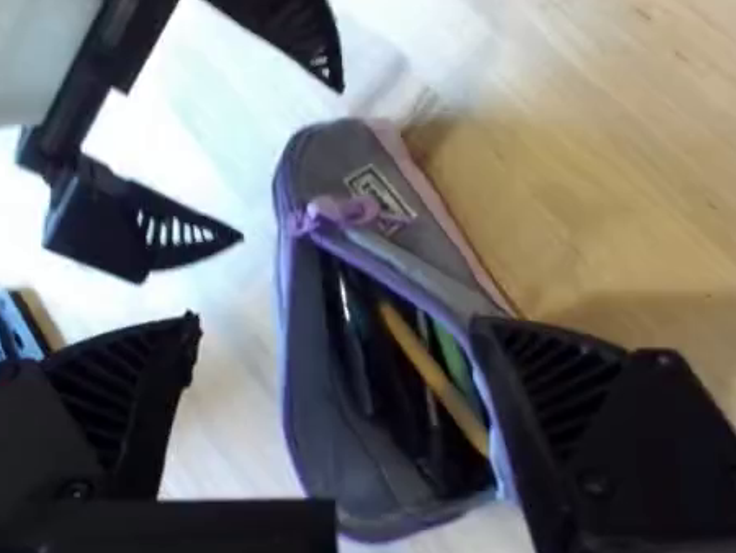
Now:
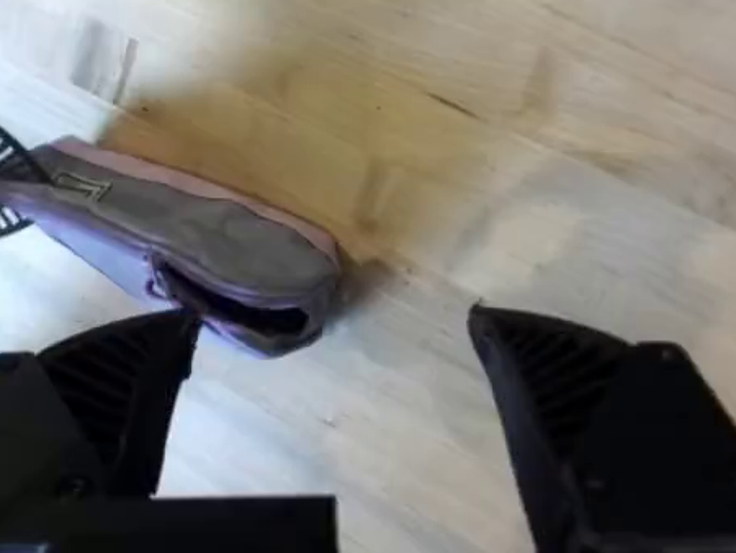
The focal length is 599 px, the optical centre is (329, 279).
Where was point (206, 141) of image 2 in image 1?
[475, 240]
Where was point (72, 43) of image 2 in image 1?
[364, 72]
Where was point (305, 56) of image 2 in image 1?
[639, 200]
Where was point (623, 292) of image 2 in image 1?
out of view
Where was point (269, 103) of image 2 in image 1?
[570, 233]
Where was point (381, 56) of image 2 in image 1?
out of view
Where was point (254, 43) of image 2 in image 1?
[582, 160]
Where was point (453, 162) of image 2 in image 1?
out of view
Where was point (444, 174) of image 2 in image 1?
out of view
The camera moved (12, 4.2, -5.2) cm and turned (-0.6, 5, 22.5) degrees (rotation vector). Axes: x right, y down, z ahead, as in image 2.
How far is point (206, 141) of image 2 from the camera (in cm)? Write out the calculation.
Same point in image 1: (475, 240)
Lens distortion: small
Corrected for the turn = (475, 240) rotated by (0.6, -5, -22.5) degrees = (395, 192)
Shift in x = 395 - 206 = 189 px
Pixels from centre = 395 - 329 = 66 px
Depth = (focal length * move right - pixels from centre * move ahead) / shift = (599 * 12 - 66 * (-5.2)) / 189 = (7188 - (-343.2)) / 189 = 7531.2 / 189 = 39.8 cm
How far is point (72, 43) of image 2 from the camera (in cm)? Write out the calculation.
Same point in image 1: (364, 72)
Lens distortion: small
Corrected for the turn = (364, 72) rotated by (0.6, -5, -22.5) degrees = (229, 77)
Shift in x = 229 - 72 = 157 px
Pixels from centre = 229 - 329 = -100 px
Depth = (focal length * move right - pixels from centre * move ahead) / shift = (599 * 12 - (-100) * (-5.2)) / 157 = (7188 - 520) / 157 = 6668 / 157 = 42.5 cm
